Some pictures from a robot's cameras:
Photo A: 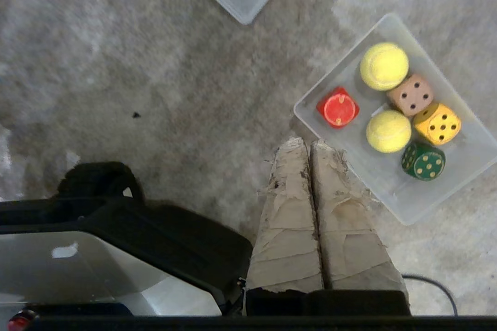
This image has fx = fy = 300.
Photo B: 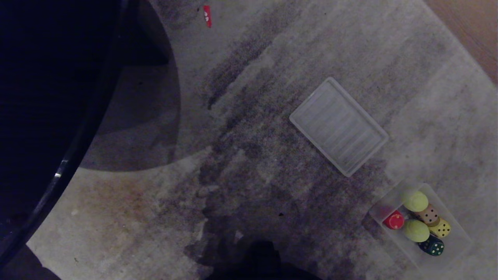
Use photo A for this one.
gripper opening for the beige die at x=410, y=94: 0.05 metres
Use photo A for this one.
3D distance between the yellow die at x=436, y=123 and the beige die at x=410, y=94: 0.06 metres
